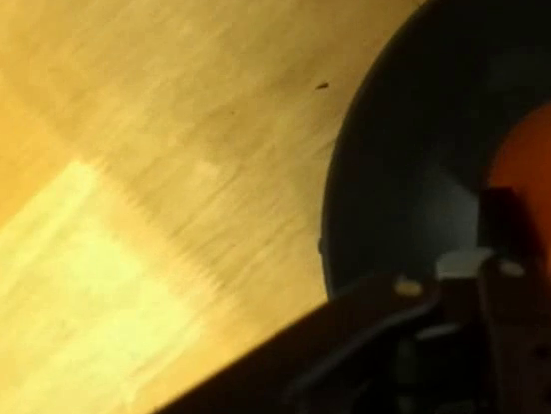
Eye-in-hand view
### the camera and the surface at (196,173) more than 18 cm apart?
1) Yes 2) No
1) Yes

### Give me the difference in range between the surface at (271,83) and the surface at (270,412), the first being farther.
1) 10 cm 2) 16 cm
2) 16 cm

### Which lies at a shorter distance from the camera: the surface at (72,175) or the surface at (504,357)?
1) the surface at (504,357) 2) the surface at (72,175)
1) the surface at (504,357)

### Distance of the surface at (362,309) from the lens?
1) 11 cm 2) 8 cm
1) 11 cm

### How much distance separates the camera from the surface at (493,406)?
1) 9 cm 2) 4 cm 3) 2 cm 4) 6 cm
1) 9 cm

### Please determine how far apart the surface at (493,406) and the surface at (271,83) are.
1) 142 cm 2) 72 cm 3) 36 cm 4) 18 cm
4) 18 cm

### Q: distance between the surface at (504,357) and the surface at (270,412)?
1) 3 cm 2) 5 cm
1) 3 cm

